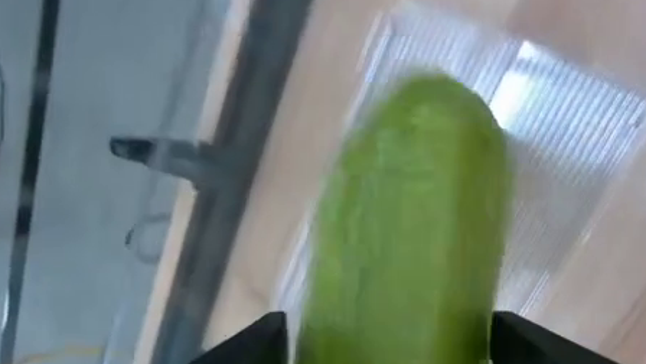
**Question:** What horizontal-and-vertical displacement aligns the gripper with the green cucumber at (407,279)?
**Answer:** 0.1 inches to the right; 0.7 inches up

**Question:** What's the depth of the green cucumber at (407,279) in this frame?
**Answer:** 3.7 inches

